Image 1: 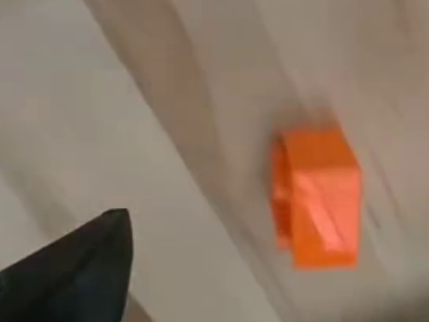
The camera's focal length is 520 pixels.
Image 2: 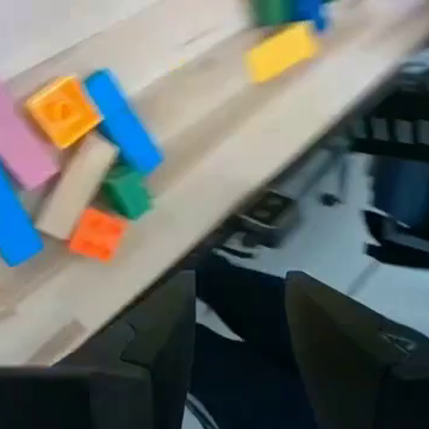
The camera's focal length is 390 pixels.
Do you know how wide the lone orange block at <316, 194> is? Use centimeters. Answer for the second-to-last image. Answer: Roughly 2.6 cm
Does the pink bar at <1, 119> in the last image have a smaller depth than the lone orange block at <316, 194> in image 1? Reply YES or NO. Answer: NO
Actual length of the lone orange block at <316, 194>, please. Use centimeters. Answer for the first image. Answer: Roughly 4.5 cm
